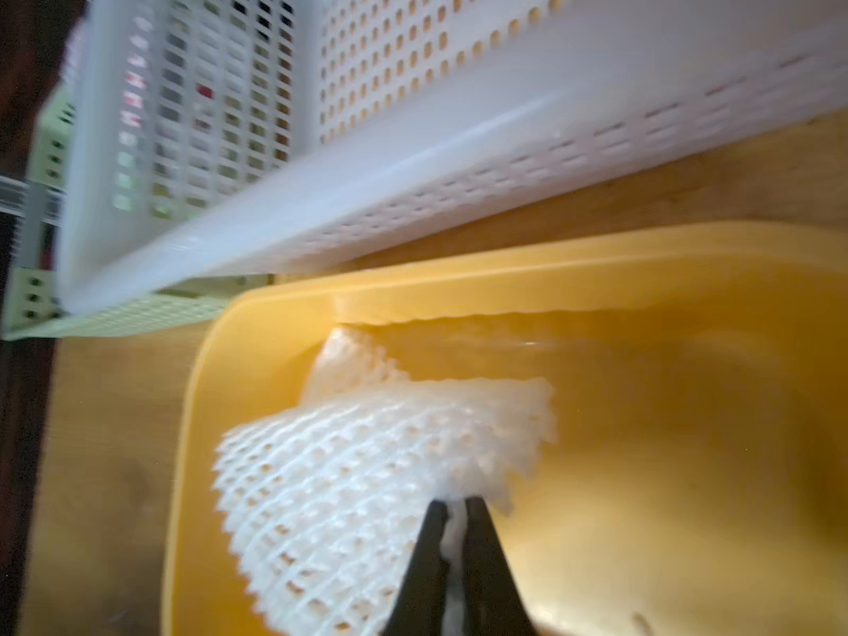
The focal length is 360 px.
[request] What lateral offset separates the green basket near <195, 301> from the gripper's fingertips (cm)? Tell me briefly.
[reply] 15.4 cm to the left or so.
[request] What lateral offset separates the yellow tray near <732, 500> from the gripper's fingertips (cm)? Tell me briefly.
[reply] 8.4 cm to the right or so.
[request] Measured only along the gripper's pointing direction, how far away from the fingertips is the yellow tray (cm)? Tell me briefly.
[reply] 1.0 cm forward.
[request] Work out how far the green basket near <195, 301> is from the camera's viewpoint. Use cm. Tell me briefly.
[reply] The depth is 21.4 cm.
